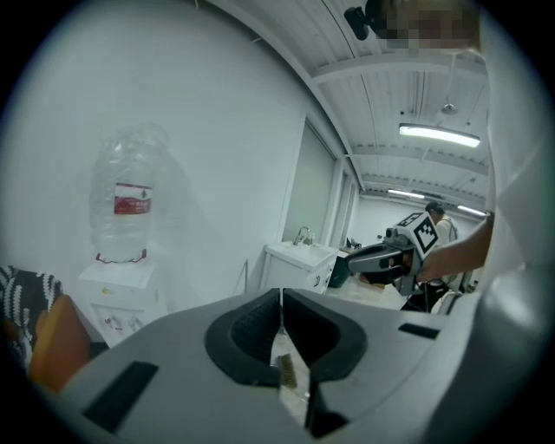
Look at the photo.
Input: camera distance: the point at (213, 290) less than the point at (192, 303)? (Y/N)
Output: N
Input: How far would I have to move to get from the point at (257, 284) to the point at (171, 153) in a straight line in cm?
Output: around 137.9 cm
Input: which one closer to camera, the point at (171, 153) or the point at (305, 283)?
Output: the point at (171, 153)
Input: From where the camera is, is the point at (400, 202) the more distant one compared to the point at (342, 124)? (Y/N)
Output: Y
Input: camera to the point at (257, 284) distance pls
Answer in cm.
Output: around 134.6 cm
